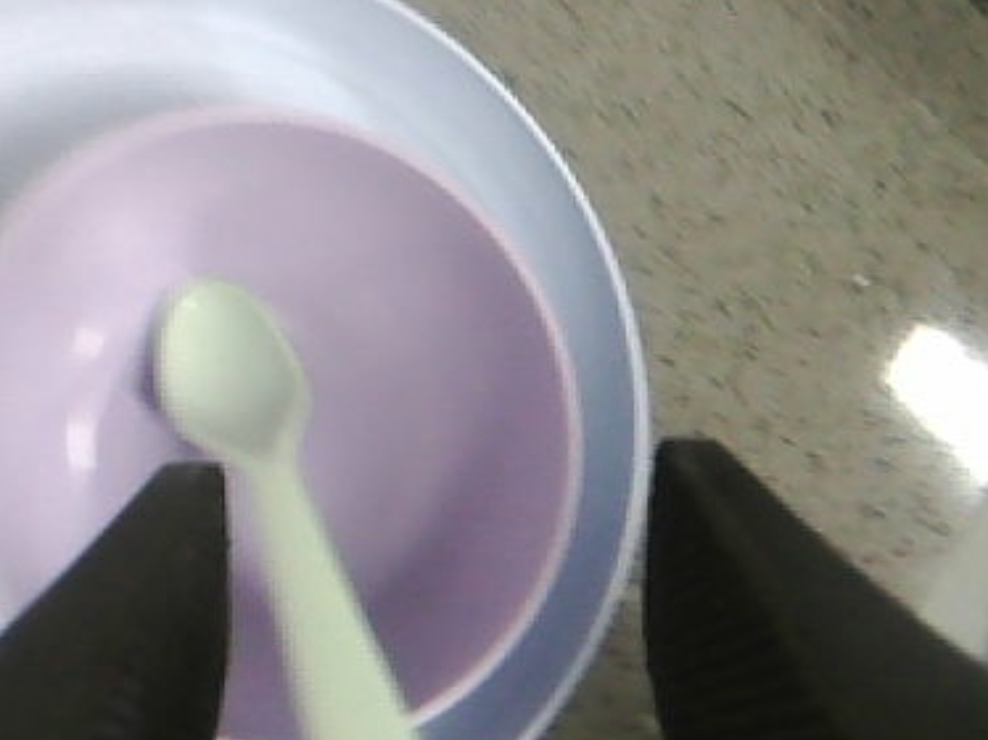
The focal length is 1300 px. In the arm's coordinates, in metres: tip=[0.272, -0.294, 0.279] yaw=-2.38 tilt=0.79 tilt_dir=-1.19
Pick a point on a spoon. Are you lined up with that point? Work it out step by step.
Spoon: pixel (262, 447)
Spot straight below the gripper: (107, 613)
Error right in the image ≈ 0.027 m
Error up in the image ≈ 0.035 m
Image right, in the arm's axes = (cos(yaw), sin(yaw)) = (cos(-2.38), sin(-2.38)) = (-0.724, -0.690)
Image up, in the arm's axes = (-sin(yaw), cos(yaw)) = (0.690, -0.724)
Move = error right · image right + error up · image up = 0.027 · (-0.724, -0.690) + 0.035 · (0.690, -0.724) = (0.005, -0.044) m
Goal = tip + move = (0.272, -0.294) + (0.005, -0.044) = (0.277, -0.338) m
Length of the move = √(0.005² + (-0.044)²) = 0.044 m
Lined up (within 0.02 m)? 0.044 ≥ 0.02, so no
